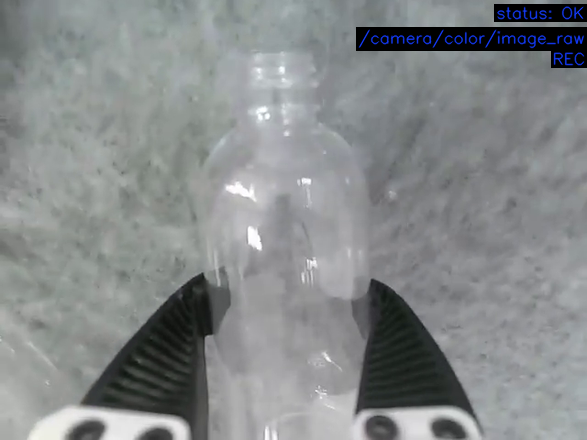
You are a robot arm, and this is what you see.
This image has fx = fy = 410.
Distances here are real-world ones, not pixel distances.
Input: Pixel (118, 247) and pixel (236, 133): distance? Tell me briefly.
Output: Just about 6.4 cm.
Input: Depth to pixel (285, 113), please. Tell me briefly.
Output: Its depth is about 11.8 cm.
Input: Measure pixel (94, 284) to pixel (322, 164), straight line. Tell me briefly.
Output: Straight line: 9.9 cm.
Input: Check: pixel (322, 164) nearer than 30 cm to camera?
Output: yes
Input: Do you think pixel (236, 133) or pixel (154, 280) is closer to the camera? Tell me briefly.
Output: Pixel (236, 133) is closest.
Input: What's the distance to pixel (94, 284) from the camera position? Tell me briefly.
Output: Roughly 15.6 cm from the viewpoint.
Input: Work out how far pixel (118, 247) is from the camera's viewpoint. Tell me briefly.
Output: 15.0 cm.
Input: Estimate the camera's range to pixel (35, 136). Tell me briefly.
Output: 13.4 cm.
